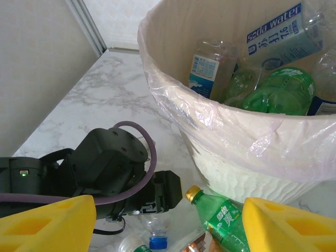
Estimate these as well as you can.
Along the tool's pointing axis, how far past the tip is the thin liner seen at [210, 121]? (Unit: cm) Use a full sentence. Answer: The fingertips would come level with the thin liner seen at [210, 121] after a forward move of 6.2 cm.
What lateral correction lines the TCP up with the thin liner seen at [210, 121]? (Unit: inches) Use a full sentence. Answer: In the left-right direction, the thin liner seen at [210, 121] is displaced from the claw by 1.1 in right.
